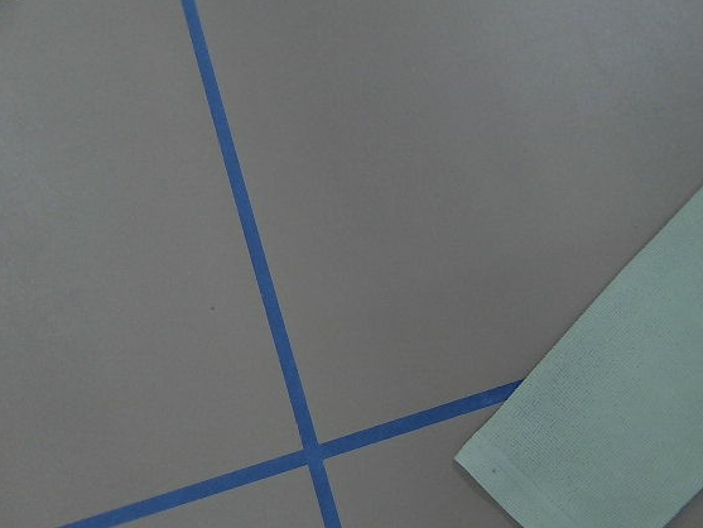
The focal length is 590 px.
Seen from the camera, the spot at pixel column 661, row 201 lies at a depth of 405 millimetres.
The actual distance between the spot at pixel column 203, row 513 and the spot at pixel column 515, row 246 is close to 271 millimetres.
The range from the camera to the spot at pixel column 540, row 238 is 403 millimetres.
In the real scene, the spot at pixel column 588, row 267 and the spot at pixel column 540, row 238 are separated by 38 millimetres, point to point.
